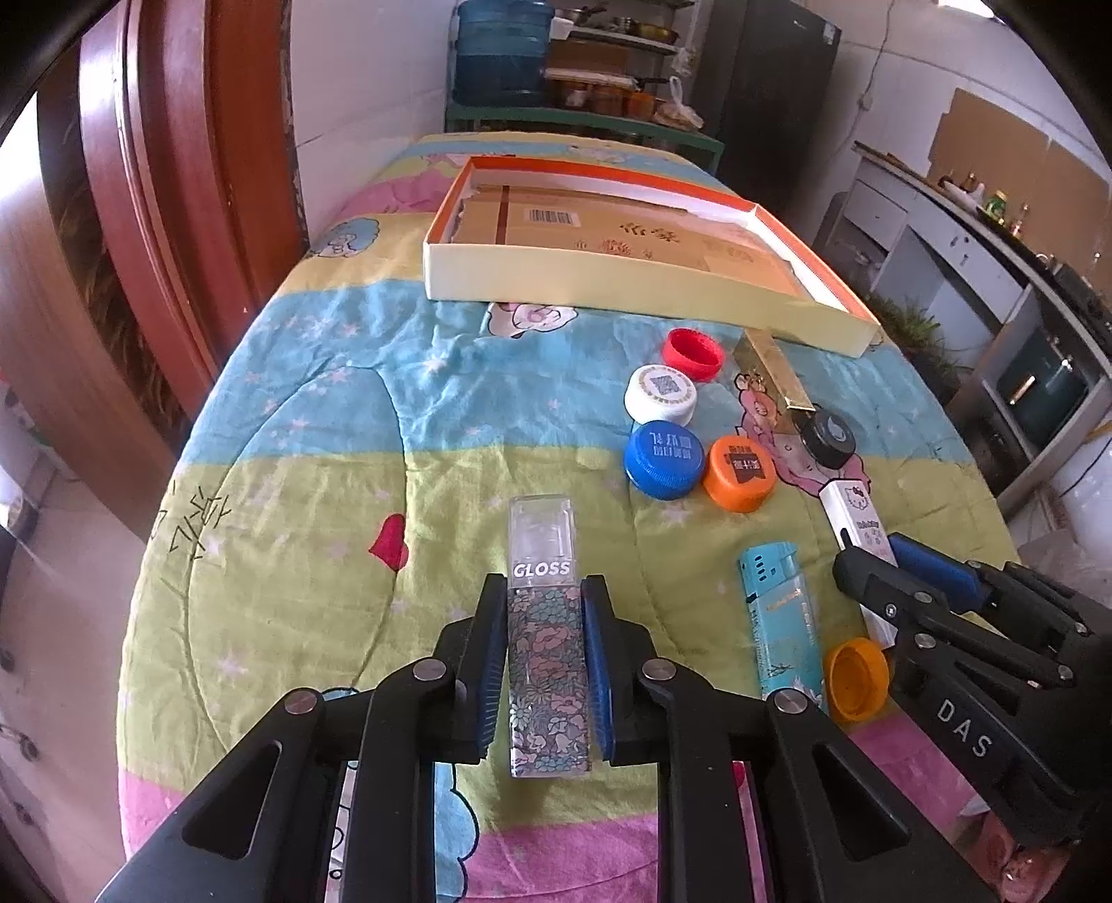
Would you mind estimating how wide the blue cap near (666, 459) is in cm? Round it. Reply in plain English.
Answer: That'd be about 3 centimetres.
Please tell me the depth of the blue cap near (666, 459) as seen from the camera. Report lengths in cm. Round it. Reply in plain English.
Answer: Somewhere near 15 centimetres.
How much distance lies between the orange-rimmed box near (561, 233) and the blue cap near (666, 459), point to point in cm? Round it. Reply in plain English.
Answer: Close to 20 centimetres.
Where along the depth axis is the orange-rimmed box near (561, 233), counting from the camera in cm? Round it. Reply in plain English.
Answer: 26 centimetres or so.
